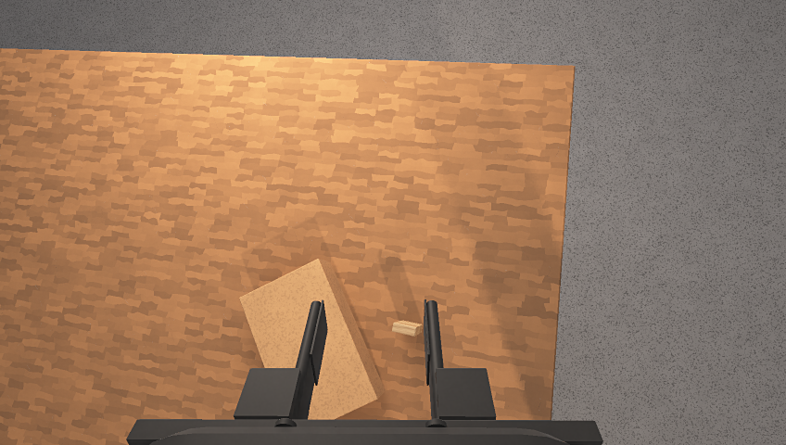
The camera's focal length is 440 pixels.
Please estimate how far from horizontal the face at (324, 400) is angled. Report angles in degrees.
0 deg

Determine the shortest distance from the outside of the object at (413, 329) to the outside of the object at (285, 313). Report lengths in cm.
5 cm

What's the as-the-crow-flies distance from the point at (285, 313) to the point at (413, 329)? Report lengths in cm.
17 cm

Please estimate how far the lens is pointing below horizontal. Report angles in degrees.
76 deg

